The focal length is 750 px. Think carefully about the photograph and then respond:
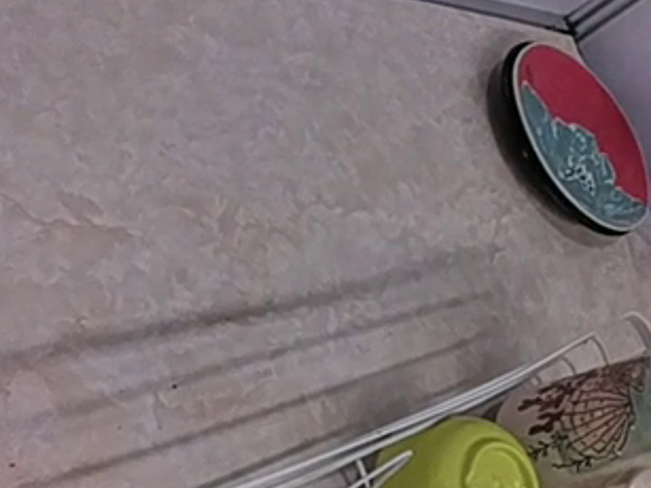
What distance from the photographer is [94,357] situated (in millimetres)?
384

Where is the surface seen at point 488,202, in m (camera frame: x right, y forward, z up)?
(0.140, 0.634, 0.035)

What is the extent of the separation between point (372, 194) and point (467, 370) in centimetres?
14.8

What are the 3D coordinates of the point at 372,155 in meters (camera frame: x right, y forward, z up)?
(0.035, 0.573, 0.067)

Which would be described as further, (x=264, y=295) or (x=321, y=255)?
(x=321, y=255)

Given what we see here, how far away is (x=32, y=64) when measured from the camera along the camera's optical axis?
42.8 cm

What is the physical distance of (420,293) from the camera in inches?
21.40

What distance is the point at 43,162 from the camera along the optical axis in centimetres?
40.9

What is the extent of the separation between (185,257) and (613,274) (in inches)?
17.99

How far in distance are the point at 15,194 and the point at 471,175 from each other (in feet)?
1.27

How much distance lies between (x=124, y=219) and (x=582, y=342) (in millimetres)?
414

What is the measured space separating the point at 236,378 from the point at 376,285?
0.14m

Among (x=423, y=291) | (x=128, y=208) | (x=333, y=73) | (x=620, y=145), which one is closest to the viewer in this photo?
(x=128, y=208)

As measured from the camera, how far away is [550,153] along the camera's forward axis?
26.64 inches

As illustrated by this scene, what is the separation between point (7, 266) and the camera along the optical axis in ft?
1.23

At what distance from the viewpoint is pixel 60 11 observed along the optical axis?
45.3cm

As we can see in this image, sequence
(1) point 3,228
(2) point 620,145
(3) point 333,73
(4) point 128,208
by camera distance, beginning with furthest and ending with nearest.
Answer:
(2) point 620,145
(3) point 333,73
(4) point 128,208
(1) point 3,228

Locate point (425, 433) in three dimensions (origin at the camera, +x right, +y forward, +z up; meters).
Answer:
(0.056, 0.423, -0.110)

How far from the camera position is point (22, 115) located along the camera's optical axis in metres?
0.41

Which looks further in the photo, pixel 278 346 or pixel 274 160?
pixel 274 160

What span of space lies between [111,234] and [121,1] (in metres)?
0.17

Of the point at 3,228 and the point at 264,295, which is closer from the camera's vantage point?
the point at 3,228

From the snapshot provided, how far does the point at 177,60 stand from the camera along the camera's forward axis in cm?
49.6
